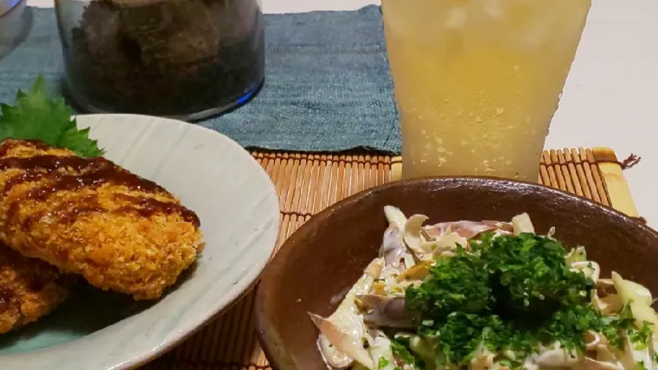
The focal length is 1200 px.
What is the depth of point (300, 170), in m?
0.538
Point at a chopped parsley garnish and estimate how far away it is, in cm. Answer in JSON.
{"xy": [510, 301], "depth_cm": 38.1}
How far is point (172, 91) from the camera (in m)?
0.584
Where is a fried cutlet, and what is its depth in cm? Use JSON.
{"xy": [88, 217], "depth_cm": 42.7}
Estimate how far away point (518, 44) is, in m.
0.447
